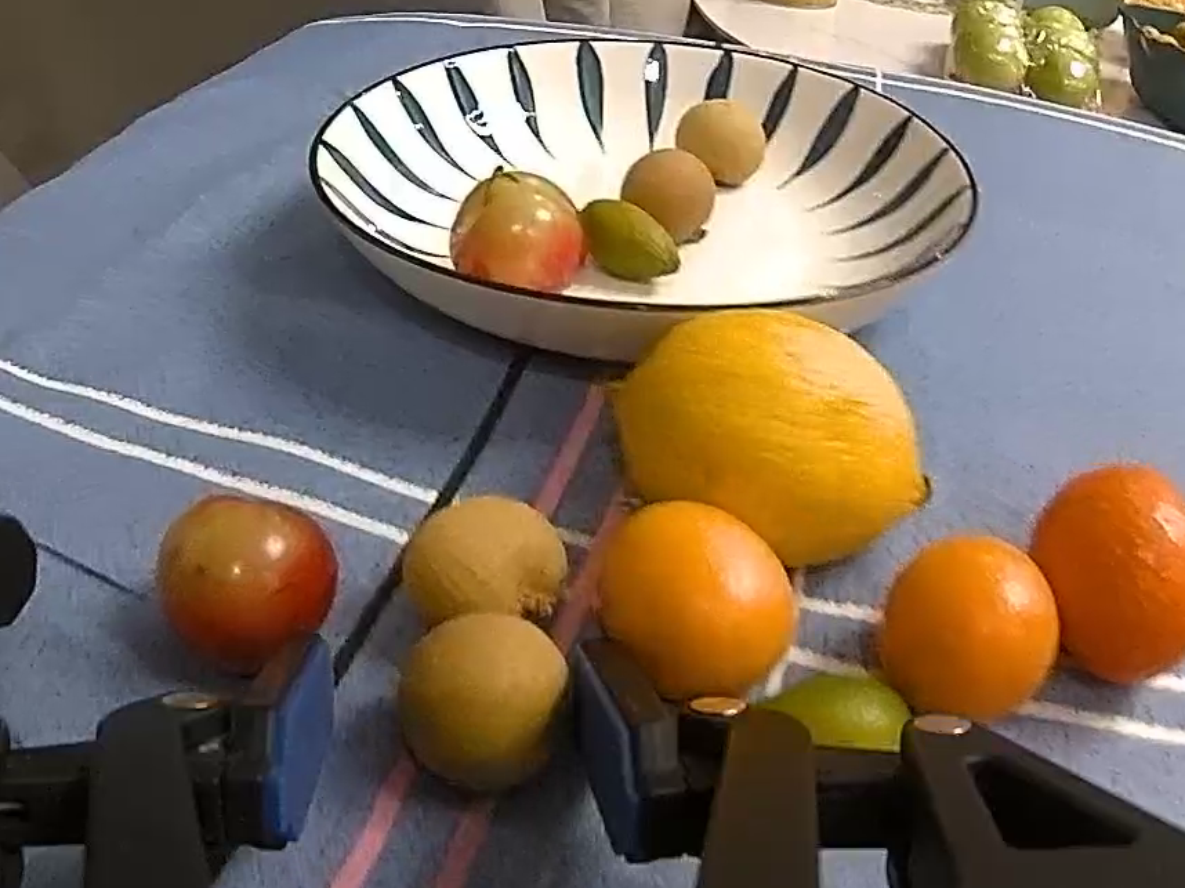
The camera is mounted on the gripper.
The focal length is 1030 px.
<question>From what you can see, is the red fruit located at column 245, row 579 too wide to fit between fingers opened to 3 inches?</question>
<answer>no</answer>
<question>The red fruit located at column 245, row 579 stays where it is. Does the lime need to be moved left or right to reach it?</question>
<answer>left</answer>
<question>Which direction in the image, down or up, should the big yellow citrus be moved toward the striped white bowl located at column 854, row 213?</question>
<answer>up</answer>
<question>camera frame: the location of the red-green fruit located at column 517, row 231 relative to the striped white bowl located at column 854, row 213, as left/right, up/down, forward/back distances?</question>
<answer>left: 4.1 inches, down: 0.7 inches, back: 1.9 inches</answer>
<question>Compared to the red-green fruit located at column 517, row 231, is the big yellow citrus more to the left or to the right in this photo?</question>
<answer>right</answer>
